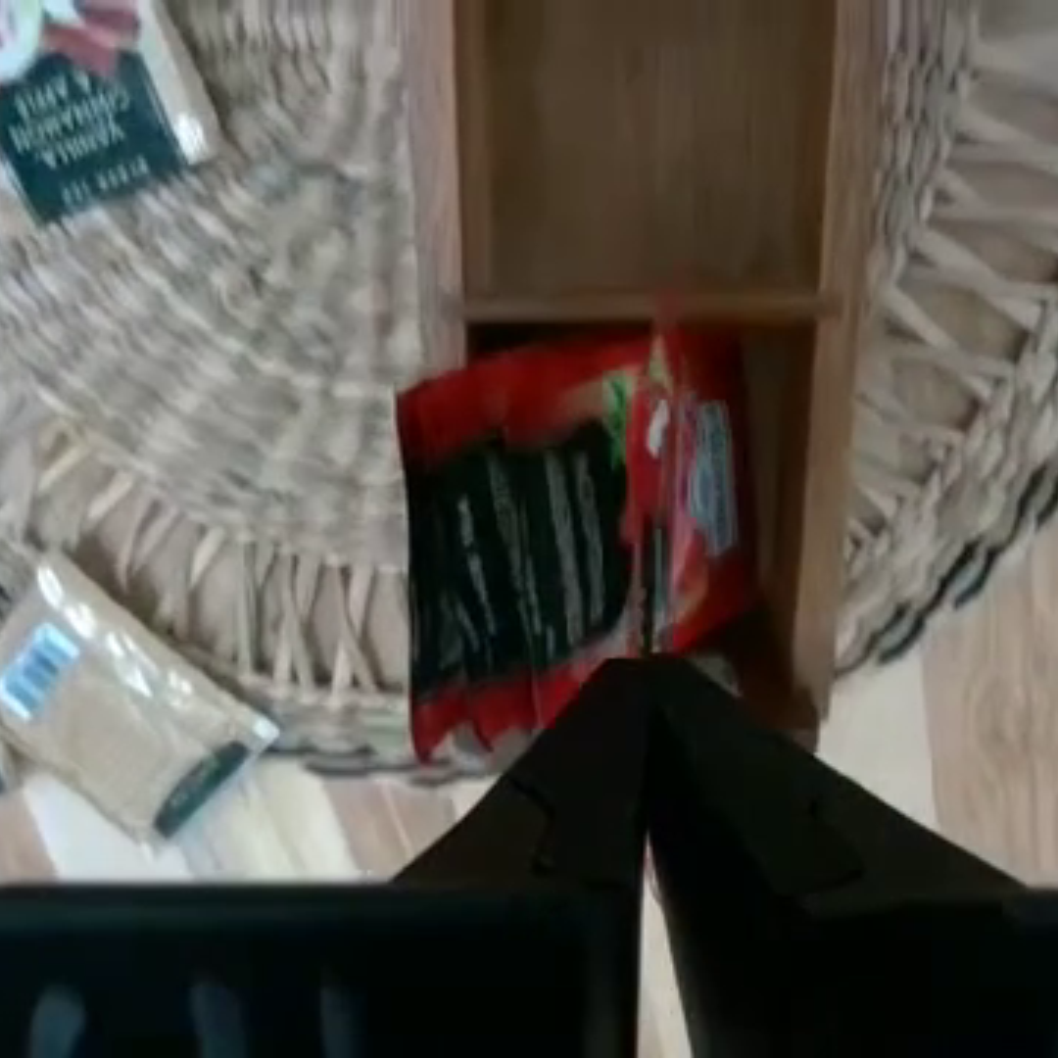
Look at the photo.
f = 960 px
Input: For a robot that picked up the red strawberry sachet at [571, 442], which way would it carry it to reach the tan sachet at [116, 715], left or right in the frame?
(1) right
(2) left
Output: (2) left
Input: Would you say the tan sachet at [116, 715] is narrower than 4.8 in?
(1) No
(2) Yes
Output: (2) Yes
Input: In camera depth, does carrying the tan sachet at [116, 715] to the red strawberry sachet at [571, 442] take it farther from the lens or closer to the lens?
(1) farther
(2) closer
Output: (2) closer
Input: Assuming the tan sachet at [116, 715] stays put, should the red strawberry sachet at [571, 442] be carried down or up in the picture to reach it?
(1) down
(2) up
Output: (1) down
